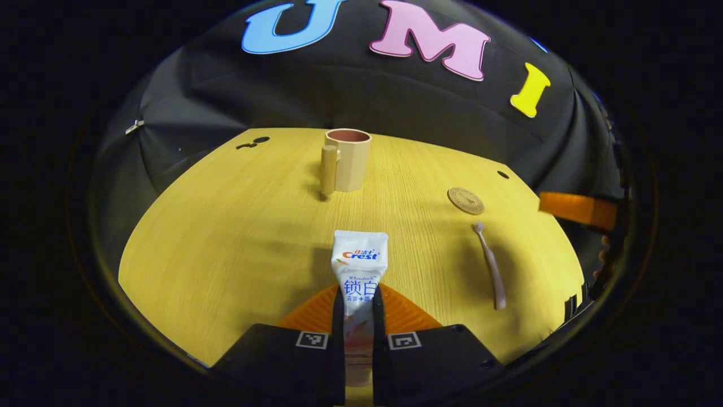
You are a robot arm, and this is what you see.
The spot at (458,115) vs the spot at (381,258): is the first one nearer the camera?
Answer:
No.
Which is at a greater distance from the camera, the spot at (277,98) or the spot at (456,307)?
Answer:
The spot at (277,98) is the farther one.
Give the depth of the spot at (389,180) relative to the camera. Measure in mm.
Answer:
362 millimeters, roughly.
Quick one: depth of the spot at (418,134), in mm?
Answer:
About 543 millimeters.
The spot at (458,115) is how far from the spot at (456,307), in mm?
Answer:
roughly 595 millimeters
